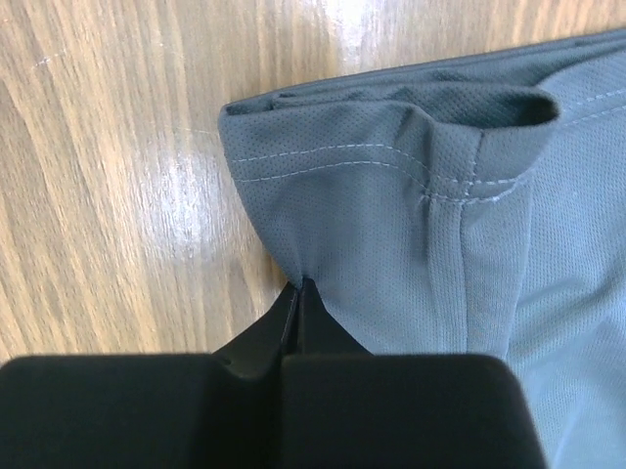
Of the spot at column 367, row 362 and the spot at column 47, row 136, the one sitting further away is the spot at column 47, row 136.
Depth-wise, of the spot at column 285, row 370 and the spot at column 103, row 18, the nearer is the spot at column 285, row 370.
Checking the spot at column 34, row 319 against the spot at column 424, row 147, the one with less depth is the spot at column 424, row 147.
The depth of the spot at column 27, row 233 is 14 centimeters.
distance from the spot at column 424, row 147 to the spot at column 285, row 370 is roughly 10 centimeters
